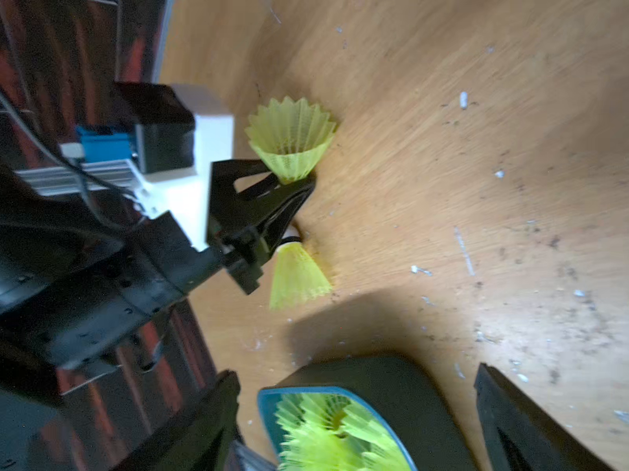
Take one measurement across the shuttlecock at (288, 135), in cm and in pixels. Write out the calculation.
Physical size ≈ 6.3 cm
Edge pixels: (261, 159), (320, 108)
Size in the image = √((320 - 261)² + (159 - 108)²) = 78 px
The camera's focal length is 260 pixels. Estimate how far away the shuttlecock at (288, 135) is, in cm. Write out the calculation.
Distance = focal length × physical size / size in the image = 260 × 6.3 / 78 = 21.0 cm
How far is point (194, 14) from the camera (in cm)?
31.6
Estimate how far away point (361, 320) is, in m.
0.256
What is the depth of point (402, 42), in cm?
16.4
